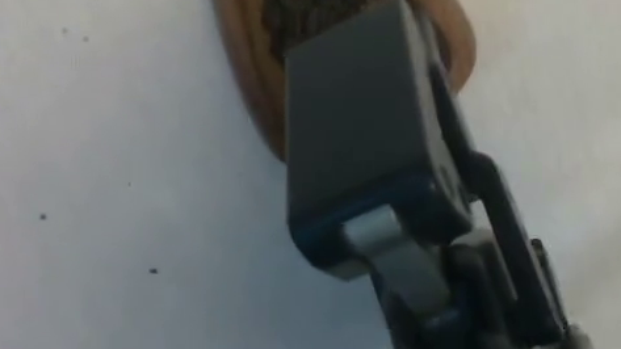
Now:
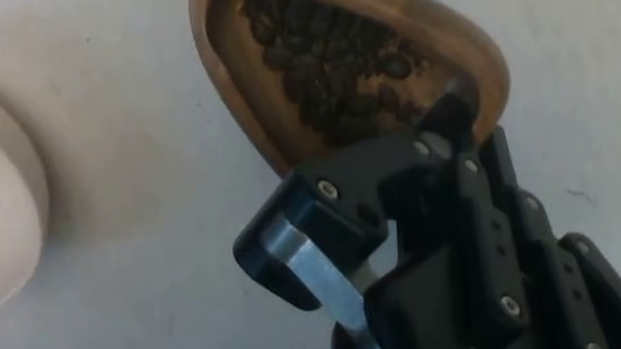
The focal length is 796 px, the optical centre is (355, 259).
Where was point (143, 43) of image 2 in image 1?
out of view
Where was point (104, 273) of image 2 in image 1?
out of view
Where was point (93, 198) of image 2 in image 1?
out of view
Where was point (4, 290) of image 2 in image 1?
out of view
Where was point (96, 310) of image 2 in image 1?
out of view
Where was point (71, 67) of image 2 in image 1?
out of view
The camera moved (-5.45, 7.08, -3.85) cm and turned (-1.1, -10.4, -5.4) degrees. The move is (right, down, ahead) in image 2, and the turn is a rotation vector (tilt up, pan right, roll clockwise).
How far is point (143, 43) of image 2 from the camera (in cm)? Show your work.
Match in image 1: out of view, so can't triangulate
Estimated depth ≈ 35.0 cm
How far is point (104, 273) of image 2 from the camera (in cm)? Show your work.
Match in image 1: out of view, so can't triangulate
Estimated depth ≈ 42.6 cm
